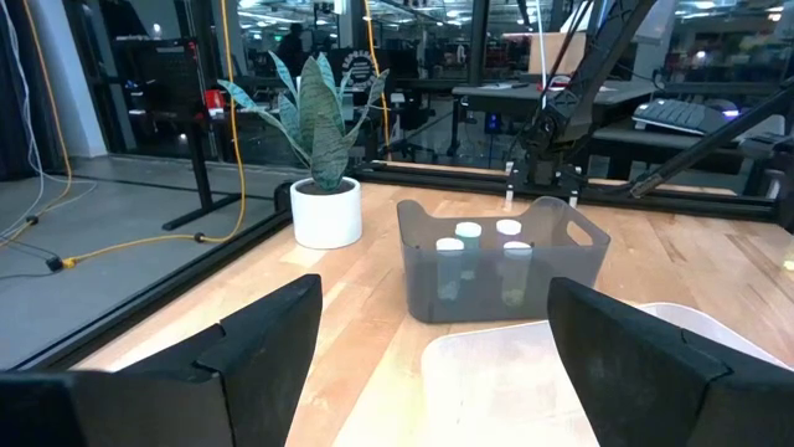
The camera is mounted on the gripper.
Looking at the image, are the gripper's fingertips to the left or to the right of the white cap near column 509, row 227?
left
Starting from the plant pot near column 326, row 215, which way in the image do you go to reach the grey bin near column 500, row 296: up or down?
down
If we want the gripper farther from the plant pot near column 326, row 215, do we nudge it right or left?
right
Say the grey bin near column 500, row 296 slides left. Does it end up farther from the gripper? (yes/no)
No.
Is the gripper's fingertip position past the grey bin near column 500, row 296 after moving 5 in forward? (yes/no)
No.
